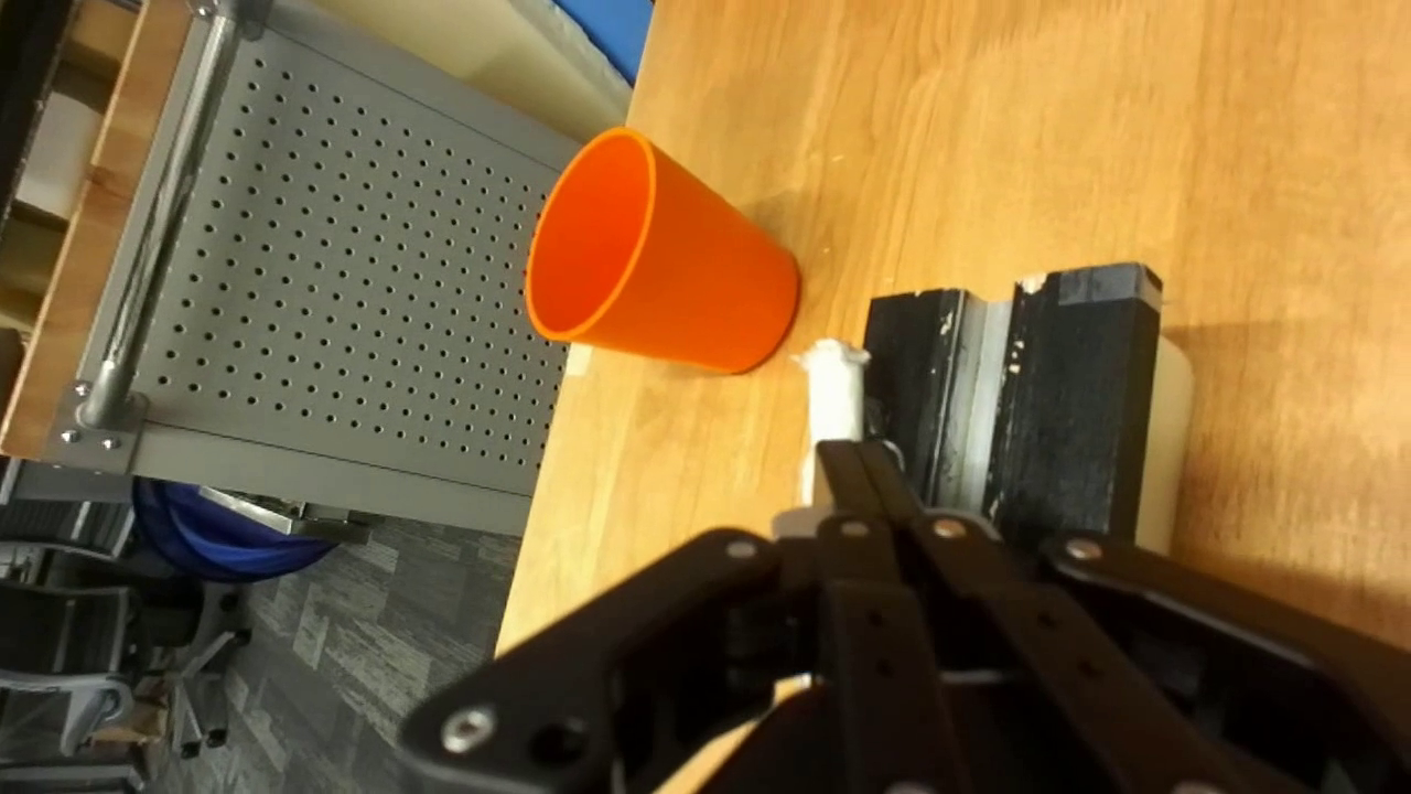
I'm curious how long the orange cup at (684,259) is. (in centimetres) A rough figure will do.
10 centimetres end to end.

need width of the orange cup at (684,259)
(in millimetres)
68 millimetres wide.

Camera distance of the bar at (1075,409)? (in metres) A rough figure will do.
Approximately 0.16 metres.

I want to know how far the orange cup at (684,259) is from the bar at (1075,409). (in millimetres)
~142 millimetres

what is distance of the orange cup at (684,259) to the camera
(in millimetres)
Estimated at 267 millimetres.

